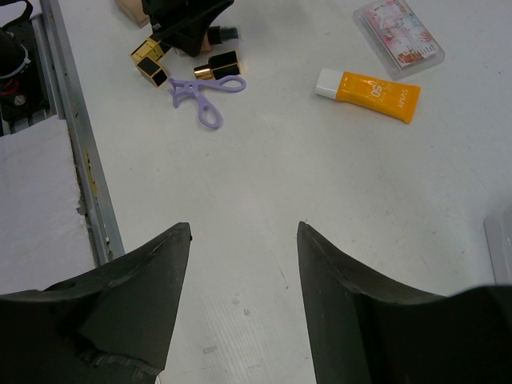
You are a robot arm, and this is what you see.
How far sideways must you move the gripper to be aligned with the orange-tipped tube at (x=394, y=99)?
16.2cm to the right
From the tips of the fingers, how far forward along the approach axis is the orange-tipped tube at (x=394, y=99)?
23.0cm
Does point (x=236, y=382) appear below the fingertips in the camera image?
yes
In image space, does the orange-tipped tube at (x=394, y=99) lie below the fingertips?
no
